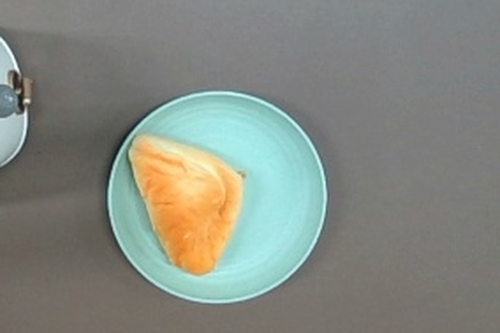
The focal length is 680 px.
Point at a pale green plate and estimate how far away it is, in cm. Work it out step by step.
Position in the image: (284, 231)
Endpoints: (108, 197), (328, 197)
Apparent size = 328 - 108 = 220 px
Physical size ≈ 20.3 cm
Distance = focal length × physical size / apparent size = 680 × 20.3 / 220 = 62.7 cm
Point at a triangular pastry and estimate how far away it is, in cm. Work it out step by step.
Position in the image: (189, 199)
Endpoints: (135, 180), (233, 229)
Apparent size = √((233 - 135)² + (229 - 180)²) = 110 px
Physical size ≈ 10.1 cm
Distance = focal length × physical size / apparent size = 680 × 10.1 / 110 = 62.4 cm
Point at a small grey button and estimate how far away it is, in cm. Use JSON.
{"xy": [2, 99], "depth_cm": 49.5}
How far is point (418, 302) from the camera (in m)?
0.658
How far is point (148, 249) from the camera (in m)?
0.643
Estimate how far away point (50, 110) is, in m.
0.637
